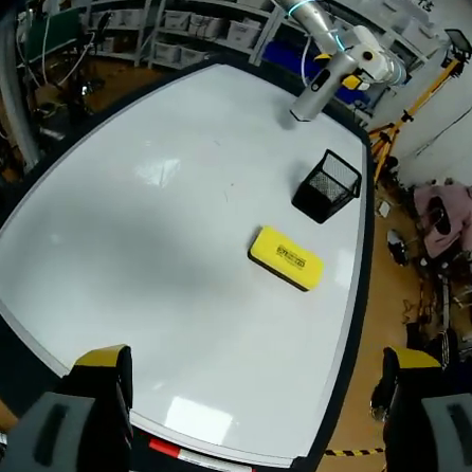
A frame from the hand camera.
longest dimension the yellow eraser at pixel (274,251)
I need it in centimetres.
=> 10.9 cm
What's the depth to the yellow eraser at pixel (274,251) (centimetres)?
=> 30.8 cm
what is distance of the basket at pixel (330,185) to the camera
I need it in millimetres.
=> 318 mm
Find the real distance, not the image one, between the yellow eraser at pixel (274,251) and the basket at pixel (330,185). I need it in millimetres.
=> 134 mm
